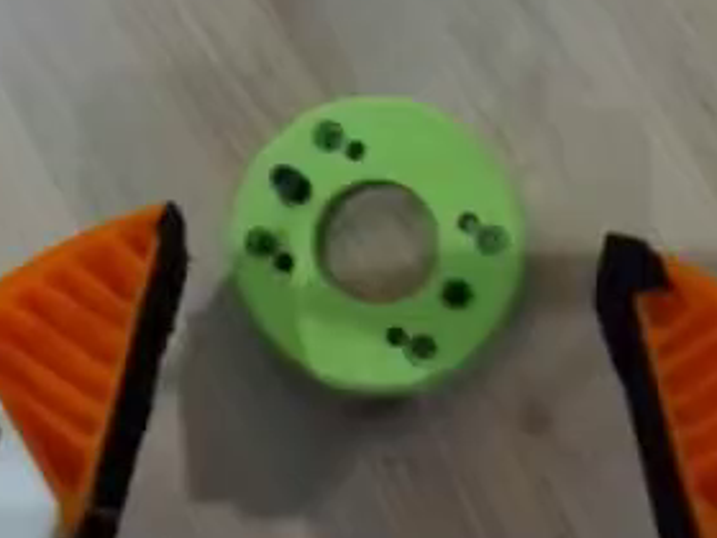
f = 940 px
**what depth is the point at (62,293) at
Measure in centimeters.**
The depth is 18.2 centimeters.

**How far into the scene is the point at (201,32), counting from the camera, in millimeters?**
Roughly 303 millimeters from the viewpoint.

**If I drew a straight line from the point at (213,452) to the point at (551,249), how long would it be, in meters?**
My estimate is 0.124 meters.

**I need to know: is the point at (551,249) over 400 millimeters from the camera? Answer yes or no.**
No.

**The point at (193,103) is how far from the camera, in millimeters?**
About 303 millimeters from the camera.

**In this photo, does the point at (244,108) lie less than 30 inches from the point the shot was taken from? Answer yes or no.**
Yes.

